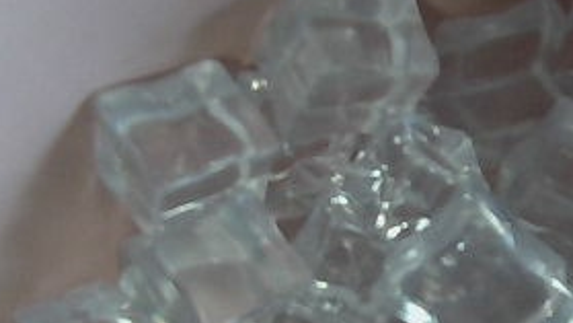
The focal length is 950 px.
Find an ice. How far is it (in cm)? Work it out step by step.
Position in the image: (183, 136)
Opposite edges: (97, 172), (255, 108)
Apparent size = sqrt((255 - 97)**2 + (172 - 108)**2) = 170 px
Real size ~ 3.0 cm
Depth = focal length * real size / apparent size = 950 * 3.0 / 170 = 16.8 cm
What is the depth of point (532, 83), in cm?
16.3
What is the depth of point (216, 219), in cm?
16.3
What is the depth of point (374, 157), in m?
0.164
